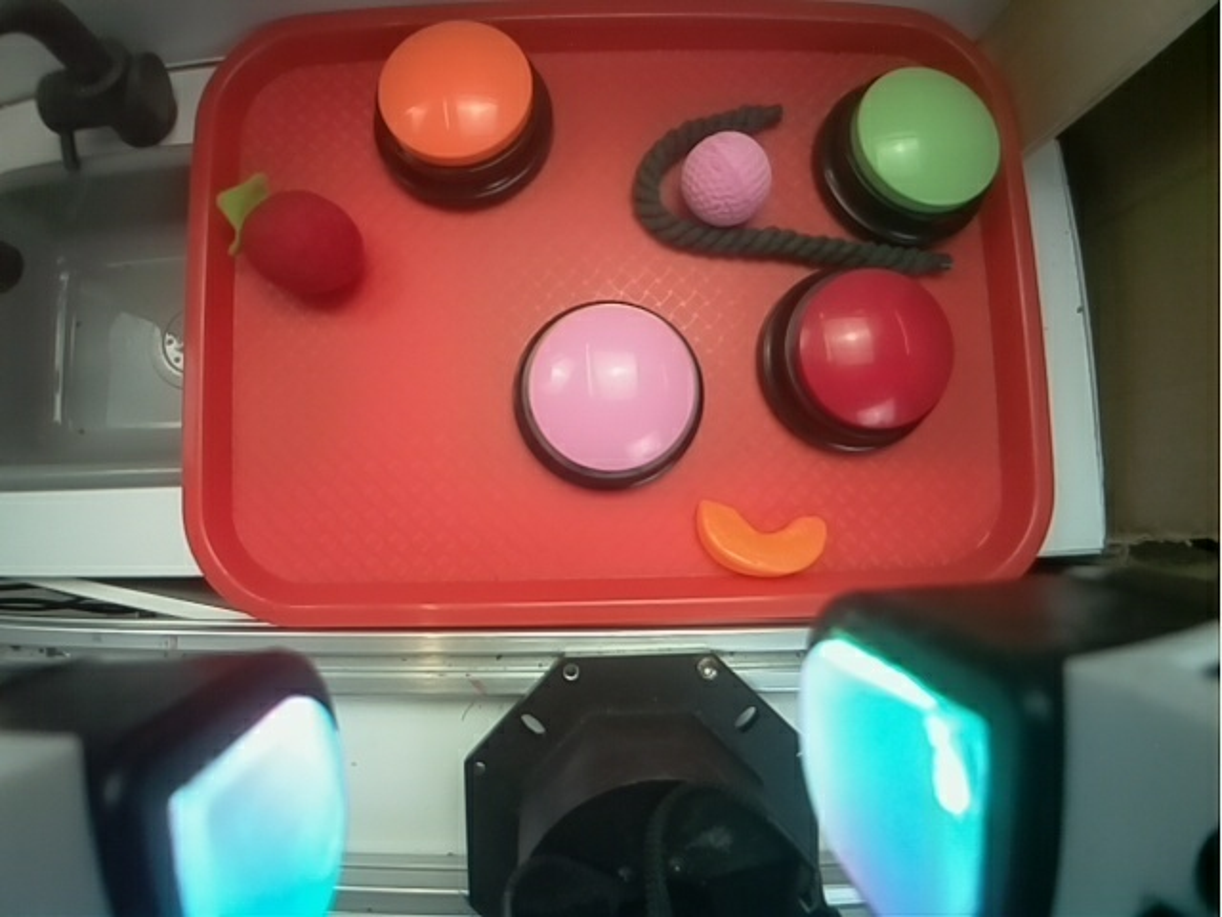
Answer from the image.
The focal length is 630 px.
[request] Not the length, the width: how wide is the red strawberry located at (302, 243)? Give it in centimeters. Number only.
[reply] 4.2
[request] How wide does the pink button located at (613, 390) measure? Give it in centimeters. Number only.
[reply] 8.0
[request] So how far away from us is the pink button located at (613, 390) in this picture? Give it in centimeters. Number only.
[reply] 26.7
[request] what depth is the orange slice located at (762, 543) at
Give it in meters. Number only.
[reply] 0.291
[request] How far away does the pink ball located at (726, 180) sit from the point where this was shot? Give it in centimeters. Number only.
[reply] 26.9
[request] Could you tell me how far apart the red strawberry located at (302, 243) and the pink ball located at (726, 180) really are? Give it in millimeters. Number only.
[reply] 185
